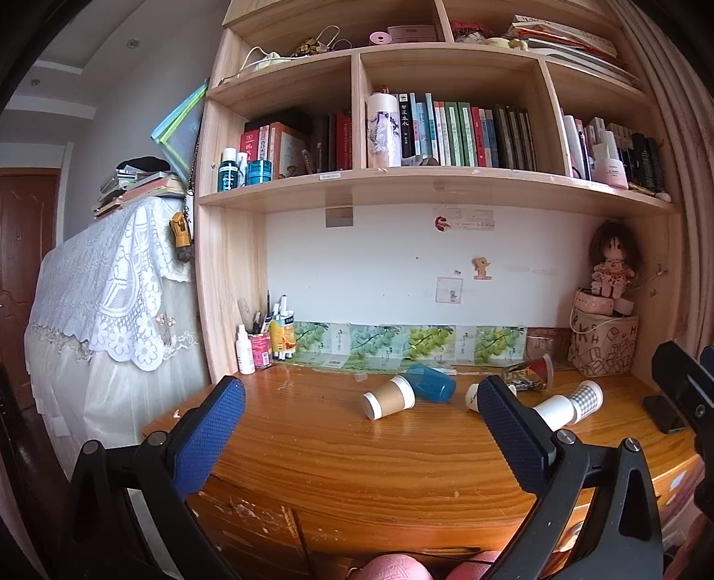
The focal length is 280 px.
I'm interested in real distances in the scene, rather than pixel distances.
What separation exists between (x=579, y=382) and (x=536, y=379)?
17.4cm

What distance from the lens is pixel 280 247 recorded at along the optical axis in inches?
32.92

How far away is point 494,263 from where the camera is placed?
0.691m

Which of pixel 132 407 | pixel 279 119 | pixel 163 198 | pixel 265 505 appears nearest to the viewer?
pixel 265 505

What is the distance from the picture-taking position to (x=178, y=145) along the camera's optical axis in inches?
19.74

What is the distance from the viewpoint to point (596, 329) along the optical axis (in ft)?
1.668

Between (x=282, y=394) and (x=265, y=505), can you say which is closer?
(x=265, y=505)

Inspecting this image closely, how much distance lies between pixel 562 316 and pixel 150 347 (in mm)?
1062

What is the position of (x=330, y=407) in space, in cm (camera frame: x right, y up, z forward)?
(-5.5, -24.0, 53.5)

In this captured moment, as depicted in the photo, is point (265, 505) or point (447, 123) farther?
point (447, 123)

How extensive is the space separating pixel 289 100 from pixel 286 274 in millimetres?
516

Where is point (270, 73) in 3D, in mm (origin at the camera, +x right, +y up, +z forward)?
(-192, 483, 460)

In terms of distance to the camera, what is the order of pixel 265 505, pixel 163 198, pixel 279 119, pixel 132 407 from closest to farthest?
pixel 265 505 → pixel 132 407 → pixel 163 198 → pixel 279 119

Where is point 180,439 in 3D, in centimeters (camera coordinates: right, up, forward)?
(-5.6, -4.6, 6.5)

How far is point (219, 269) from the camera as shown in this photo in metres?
0.639

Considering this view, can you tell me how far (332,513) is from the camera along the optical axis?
0.880 ft

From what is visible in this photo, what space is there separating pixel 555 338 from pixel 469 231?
41.4cm

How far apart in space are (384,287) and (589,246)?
2.111 feet

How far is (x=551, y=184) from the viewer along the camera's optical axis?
0.377 metres

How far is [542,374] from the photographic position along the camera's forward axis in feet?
1.596

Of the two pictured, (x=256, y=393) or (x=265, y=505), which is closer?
(x=265, y=505)

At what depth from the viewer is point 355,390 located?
60.9 cm

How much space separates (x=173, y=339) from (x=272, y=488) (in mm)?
457
